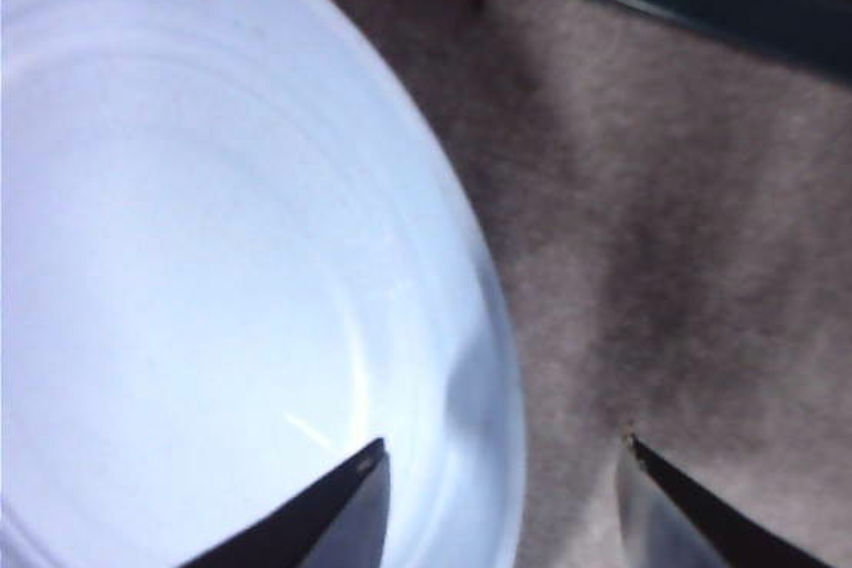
How far is the fingertip position from the light blue plate located at (x=186, y=262)? It's 8.7cm.
